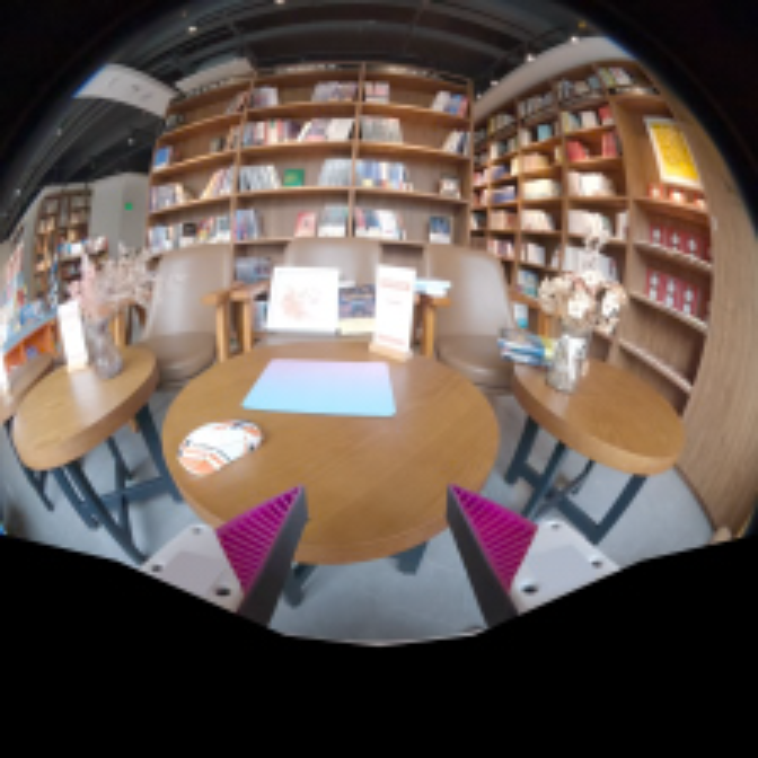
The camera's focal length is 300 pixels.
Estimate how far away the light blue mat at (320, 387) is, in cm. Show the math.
Physical size ≈ 26.1 cm
Endpoints: (252, 387), (390, 387)
Size in pixels = 390 − 252 = 138 px
Depth = focal length × physical size / size in pixels = 300 × 26.1 / 138 = 56.7 cm
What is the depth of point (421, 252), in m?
2.257
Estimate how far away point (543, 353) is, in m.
0.728
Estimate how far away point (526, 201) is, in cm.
239.4
